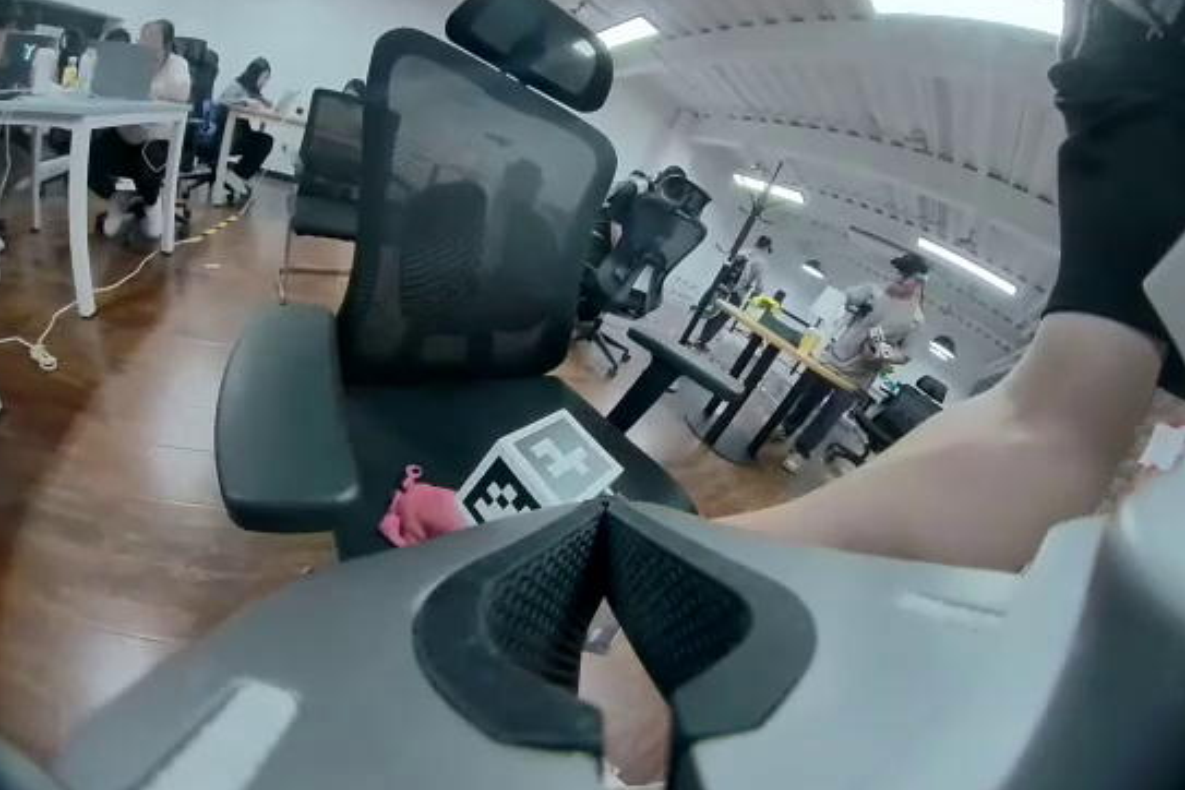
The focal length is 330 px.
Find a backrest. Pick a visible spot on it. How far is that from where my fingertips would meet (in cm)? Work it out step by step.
Where the fingertips would meet: at (621, 501), depth ≈ 11.0 cm
Backrest: at (660, 236), depth ≈ 158.4 cm
Forward = object depth − fingertip depth = 158.4 − 11.0 = 147.4 cm
Right of the fingertips ≈ 29.8 cm
Down from the fingertips ≈ -61.2 cm
Distance = √(forward² + right² + down²) = √(147.4² + 29.8² + (-61.2)²) = 162.4 cm
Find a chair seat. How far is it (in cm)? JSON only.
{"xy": [441, 426], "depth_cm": 45.2}
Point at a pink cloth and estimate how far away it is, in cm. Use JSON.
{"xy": [422, 513], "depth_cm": 28.4}
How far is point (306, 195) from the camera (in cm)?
100.0
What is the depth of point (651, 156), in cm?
395.3
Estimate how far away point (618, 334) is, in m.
2.572
